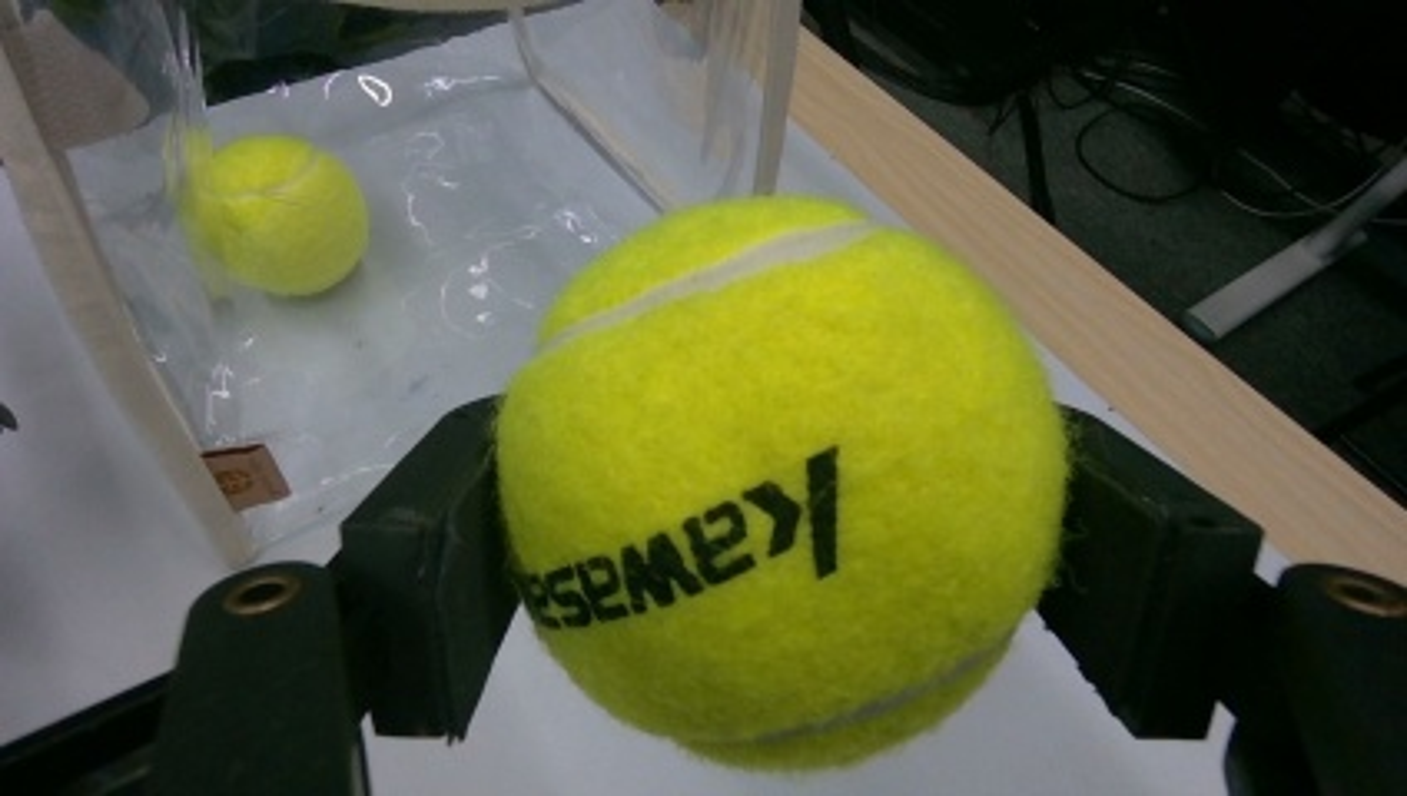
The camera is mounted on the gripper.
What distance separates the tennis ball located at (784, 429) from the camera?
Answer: Approx. 6.4 centimetres.
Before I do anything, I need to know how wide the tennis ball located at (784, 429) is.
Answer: Approx. 5.6 centimetres.
